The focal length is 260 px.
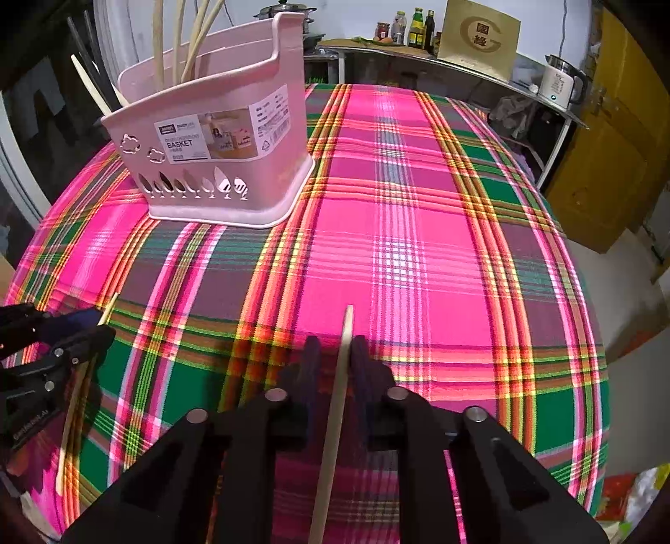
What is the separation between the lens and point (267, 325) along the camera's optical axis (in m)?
0.133

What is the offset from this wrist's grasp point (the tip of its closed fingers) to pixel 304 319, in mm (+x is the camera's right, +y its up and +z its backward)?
(-17, 16, -6)

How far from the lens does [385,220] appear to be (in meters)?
0.172

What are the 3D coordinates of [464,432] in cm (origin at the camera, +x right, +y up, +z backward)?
(3.9, -4.5, -6.0)

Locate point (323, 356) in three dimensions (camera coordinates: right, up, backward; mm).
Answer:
(-5, -37, -124)

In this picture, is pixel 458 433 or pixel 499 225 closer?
pixel 458 433

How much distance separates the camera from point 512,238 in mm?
163

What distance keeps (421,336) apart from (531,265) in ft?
0.360

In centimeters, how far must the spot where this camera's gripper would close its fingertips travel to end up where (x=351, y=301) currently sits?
2.9

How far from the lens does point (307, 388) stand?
0.262 feet

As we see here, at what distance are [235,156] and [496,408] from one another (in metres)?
0.202

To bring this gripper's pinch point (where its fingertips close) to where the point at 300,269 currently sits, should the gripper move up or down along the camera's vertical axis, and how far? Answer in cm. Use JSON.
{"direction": "up", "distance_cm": 4.3}

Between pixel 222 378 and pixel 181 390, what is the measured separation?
2.7 centimetres

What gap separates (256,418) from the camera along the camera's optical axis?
63 millimetres

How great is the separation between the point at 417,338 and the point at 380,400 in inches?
2.38

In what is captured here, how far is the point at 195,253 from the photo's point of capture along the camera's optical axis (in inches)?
6.37

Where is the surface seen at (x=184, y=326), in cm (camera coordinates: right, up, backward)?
(-8.8, -2.7, -13.3)

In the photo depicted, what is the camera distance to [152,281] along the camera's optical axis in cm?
15.1

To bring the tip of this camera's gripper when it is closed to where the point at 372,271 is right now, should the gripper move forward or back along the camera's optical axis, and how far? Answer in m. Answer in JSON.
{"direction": "forward", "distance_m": 0.021}

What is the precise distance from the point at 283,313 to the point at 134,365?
0.105 metres

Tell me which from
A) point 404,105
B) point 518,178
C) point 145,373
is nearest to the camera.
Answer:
point 145,373

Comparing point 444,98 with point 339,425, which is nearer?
point 339,425

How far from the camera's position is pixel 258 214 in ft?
0.551

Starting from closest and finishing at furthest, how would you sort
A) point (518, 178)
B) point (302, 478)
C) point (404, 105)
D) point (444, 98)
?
point (302, 478)
point (518, 178)
point (404, 105)
point (444, 98)

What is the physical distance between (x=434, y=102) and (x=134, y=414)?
0.532m

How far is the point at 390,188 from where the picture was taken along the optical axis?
7.63 inches
